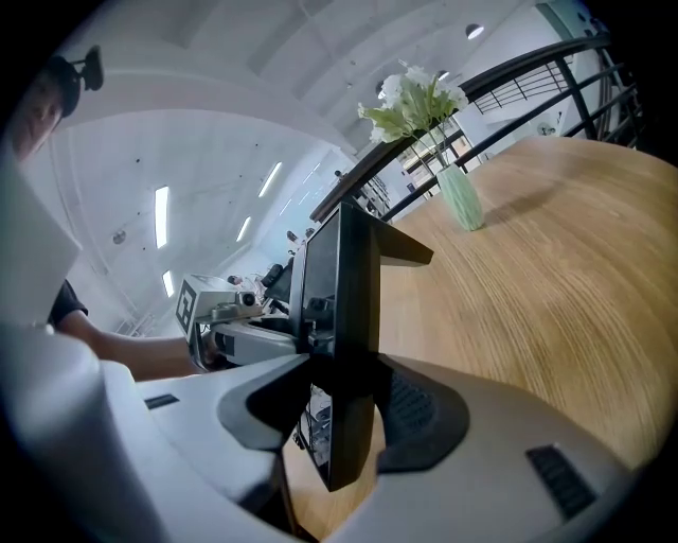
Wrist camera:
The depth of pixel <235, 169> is 3.11 metres.
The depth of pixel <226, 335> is 0.13 metres.
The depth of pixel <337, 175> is 4.35 metres.
